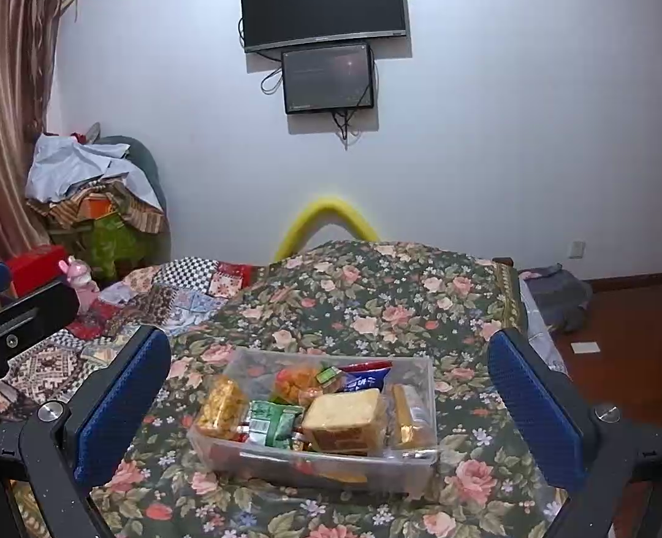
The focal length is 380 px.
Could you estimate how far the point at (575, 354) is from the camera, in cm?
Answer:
Roughly 132.9 cm.
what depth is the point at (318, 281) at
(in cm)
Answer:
Maybe 85.4 cm.
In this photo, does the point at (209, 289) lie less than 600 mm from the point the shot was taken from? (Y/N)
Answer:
N.
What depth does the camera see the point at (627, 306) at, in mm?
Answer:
It's 1554 mm away.
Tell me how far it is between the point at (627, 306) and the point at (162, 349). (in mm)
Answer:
They're about 2184 mm apart.
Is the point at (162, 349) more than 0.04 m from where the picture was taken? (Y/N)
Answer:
Y.
